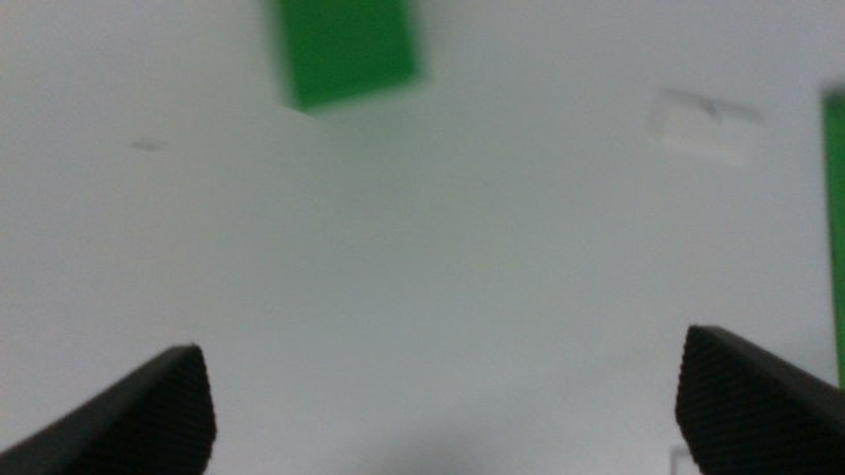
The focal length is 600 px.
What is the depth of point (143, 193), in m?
0.267
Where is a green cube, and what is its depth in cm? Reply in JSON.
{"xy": [346, 50], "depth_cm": 21.5}
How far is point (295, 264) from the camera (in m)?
0.275
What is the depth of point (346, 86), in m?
0.219
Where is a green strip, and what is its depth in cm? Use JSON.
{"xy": [836, 224], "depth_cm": 28.8}
